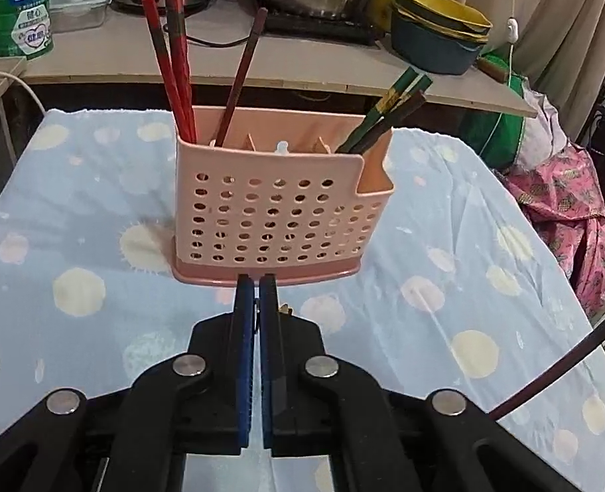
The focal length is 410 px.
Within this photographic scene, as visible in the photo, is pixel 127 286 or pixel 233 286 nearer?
pixel 127 286

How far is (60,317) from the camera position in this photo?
296 mm

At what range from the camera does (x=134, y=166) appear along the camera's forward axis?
0.440 metres

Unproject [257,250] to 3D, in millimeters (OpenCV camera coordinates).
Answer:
(-38, 4, 345)

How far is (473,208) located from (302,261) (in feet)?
0.962

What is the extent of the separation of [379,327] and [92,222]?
296mm

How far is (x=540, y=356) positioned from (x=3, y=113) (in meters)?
0.860

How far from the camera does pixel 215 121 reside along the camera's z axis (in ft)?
1.014

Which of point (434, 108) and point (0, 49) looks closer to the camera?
point (0, 49)

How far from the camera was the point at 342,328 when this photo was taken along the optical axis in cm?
36.1

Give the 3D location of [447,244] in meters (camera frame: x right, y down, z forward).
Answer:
(0.173, 0.003, 0.469)

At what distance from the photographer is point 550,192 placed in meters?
0.910

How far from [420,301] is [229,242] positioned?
199 mm

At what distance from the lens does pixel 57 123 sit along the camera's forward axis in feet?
1.519

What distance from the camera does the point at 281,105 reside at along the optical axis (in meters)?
0.686

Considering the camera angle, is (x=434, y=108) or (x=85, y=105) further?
(x=434, y=108)

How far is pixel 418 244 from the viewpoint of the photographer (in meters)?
0.457
